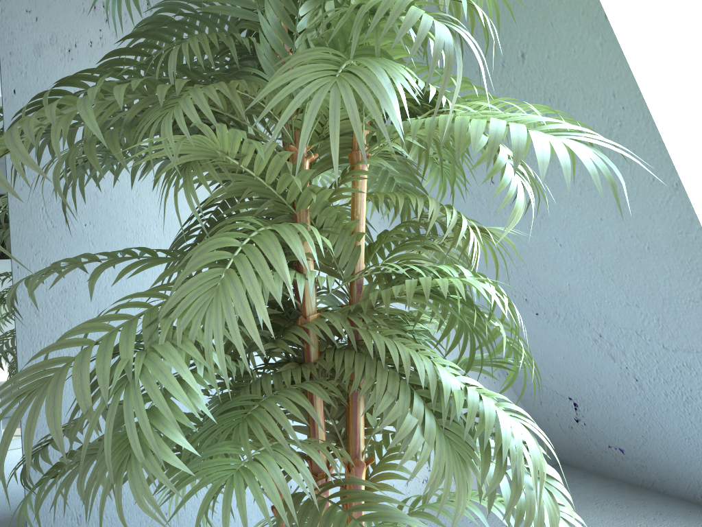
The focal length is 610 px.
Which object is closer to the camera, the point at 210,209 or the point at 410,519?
the point at 410,519

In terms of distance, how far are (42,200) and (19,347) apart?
42cm

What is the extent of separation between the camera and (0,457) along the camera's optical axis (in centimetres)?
59

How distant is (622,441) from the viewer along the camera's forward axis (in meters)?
2.42

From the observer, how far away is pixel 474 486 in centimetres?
260

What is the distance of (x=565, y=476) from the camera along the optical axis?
8.92ft

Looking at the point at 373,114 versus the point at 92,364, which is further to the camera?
the point at 92,364

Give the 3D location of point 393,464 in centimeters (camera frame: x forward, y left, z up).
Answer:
(104, -7, -34)

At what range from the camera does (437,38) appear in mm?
549

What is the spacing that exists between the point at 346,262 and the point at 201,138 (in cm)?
33

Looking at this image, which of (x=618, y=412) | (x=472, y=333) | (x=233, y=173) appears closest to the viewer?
(x=233, y=173)

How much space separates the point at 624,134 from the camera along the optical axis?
151 centimetres

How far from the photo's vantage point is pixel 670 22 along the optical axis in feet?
4.84

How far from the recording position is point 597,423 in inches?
96.6

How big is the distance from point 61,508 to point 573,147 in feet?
5.72

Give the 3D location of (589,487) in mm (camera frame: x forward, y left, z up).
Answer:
(2580, -1014, -950)

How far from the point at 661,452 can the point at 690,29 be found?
1.54m

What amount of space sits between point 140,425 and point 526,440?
1.46 feet

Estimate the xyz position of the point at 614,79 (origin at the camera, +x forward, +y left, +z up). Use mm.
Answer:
(1427, -619, 432)

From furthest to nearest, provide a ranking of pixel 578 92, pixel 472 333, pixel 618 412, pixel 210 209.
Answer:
1. pixel 618 412
2. pixel 210 209
3. pixel 578 92
4. pixel 472 333

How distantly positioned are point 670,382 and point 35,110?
197 centimetres

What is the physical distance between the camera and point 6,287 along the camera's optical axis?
1.69 meters

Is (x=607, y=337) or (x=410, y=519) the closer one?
(x=410, y=519)
